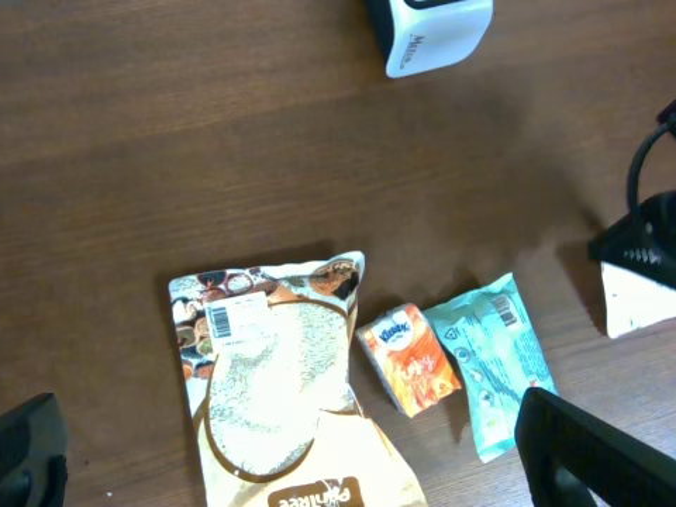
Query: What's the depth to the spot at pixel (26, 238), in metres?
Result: About 0.340 metres.
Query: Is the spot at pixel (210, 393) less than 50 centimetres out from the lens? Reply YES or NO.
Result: YES.
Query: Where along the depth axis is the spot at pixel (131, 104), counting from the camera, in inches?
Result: The camera is 14.8 inches from the spot at pixel (131, 104).
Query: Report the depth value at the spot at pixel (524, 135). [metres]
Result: 0.443 metres.
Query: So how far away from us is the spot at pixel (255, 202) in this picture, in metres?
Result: The camera is 0.382 metres from the spot at pixel (255, 202).
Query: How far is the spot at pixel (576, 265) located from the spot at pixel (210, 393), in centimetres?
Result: Around 33.6 centimetres, point to point.
